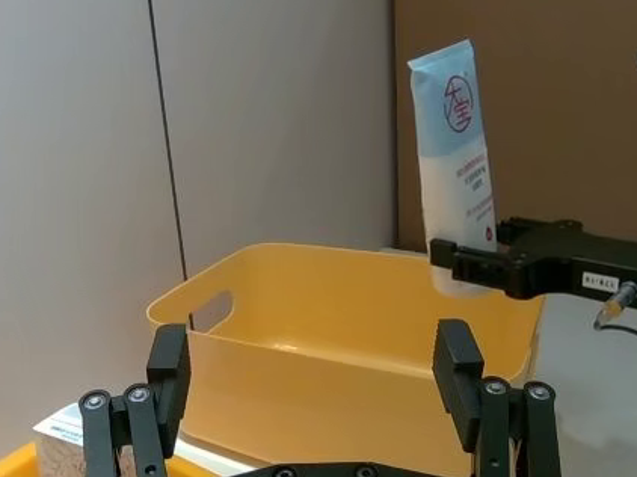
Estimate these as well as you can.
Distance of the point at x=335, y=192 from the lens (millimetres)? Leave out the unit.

806

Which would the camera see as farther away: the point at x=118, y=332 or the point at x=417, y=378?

point at x=118, y=332

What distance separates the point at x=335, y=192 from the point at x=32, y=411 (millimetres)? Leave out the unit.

470

